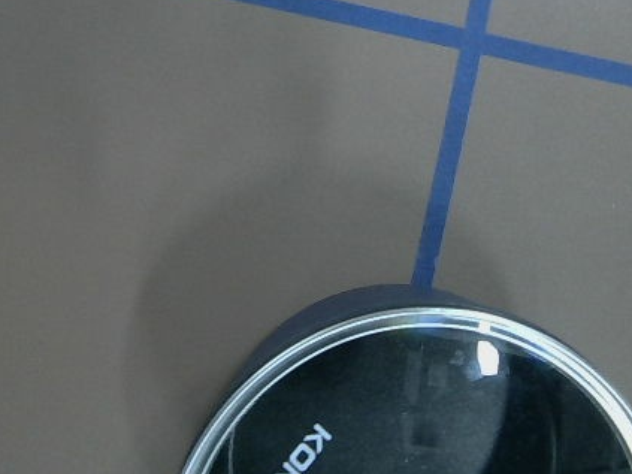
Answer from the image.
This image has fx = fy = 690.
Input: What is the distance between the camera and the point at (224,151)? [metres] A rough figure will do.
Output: 0.31 m.
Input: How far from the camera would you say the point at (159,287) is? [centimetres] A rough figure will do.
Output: 32 cm.
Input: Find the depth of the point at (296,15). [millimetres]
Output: 311 mm.
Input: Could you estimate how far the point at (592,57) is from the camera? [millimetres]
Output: 314 mm.
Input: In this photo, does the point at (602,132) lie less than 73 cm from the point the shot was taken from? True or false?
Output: True.
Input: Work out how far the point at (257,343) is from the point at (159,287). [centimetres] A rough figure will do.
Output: 5 cm.
